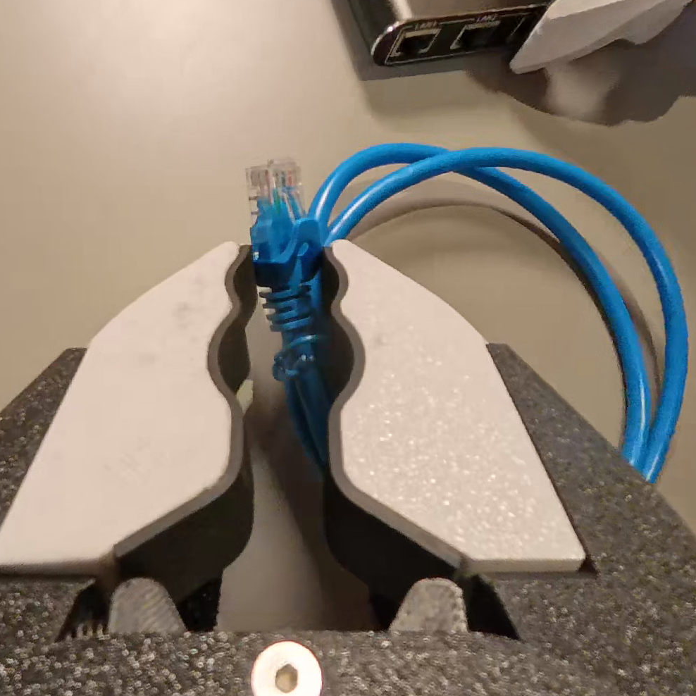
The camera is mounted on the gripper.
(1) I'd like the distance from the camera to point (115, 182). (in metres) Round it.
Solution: 0.15m
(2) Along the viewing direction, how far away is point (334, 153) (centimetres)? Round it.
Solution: 18cm
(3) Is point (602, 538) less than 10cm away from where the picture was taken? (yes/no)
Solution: yes
